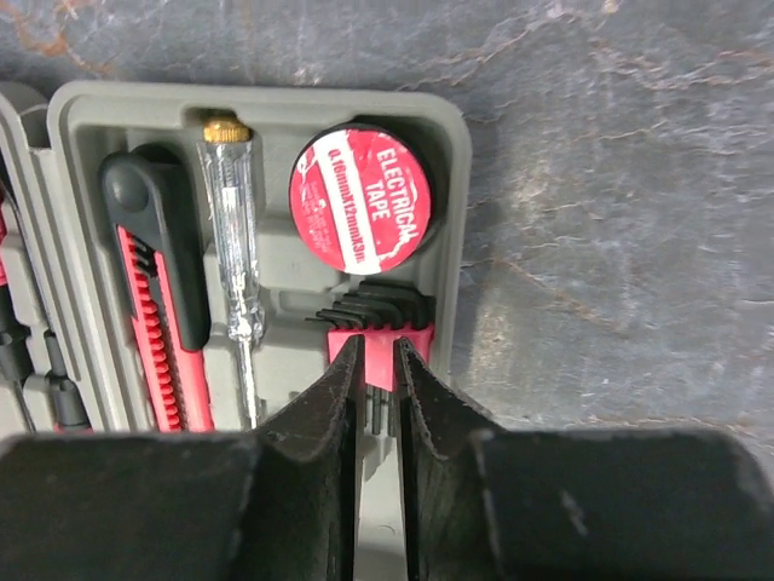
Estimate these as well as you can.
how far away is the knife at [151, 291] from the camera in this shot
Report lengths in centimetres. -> 15.9 centimetres
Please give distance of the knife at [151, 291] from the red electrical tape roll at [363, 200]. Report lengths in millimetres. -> 81 millimetres
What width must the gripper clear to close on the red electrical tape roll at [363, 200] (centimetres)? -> 4.1 centimetres
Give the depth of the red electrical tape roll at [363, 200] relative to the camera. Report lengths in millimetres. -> 133 millimetres
